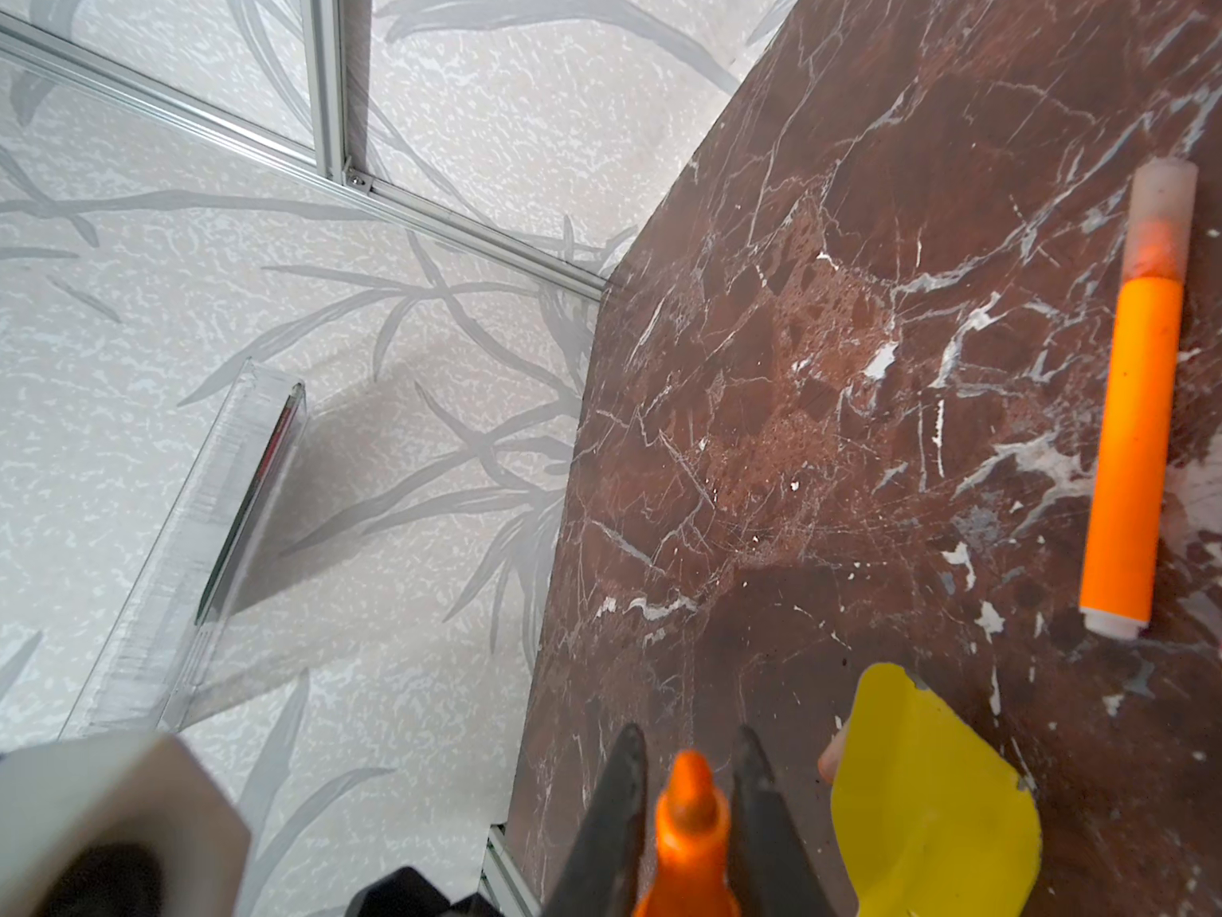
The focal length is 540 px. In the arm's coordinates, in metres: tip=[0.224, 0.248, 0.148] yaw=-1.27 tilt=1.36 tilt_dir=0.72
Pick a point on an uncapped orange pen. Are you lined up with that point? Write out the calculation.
Uncapped orange pen: at (690, 838)
Where the gripper would land if lowered vertically: (1117, 787)
Error right in the picture ≈ 0.011 m, ignoring height (the point only appears left of the landing spot because of the viewpoint)
Error up in the picture ≈ -0.012 m
Picture right, in the arm's axes = (cos(yaw), sin(yaw)) = (cos(-1.27), sin(-1.27)) = (0.296, -0.955)
Picture up, in the arm's axes = (-sin(yaw), cos(yaw)) = (0.955, 0.296)
Move = error right · picture right + error up · picture up = 0.011 · (0.296, -0.955) + (-0.012) · (0.955, 0.296) = (-0.008, -0.014) m
Target = tip + move = (0.224, 0.248) + (-0.008, -0.014) = (0.216, 0.234) m
Distance to move = √((-0.008)² + (-0.014)²) = 0.016 m
Lined up (within 0.02 m)? 0.016 < 0.02, so yes
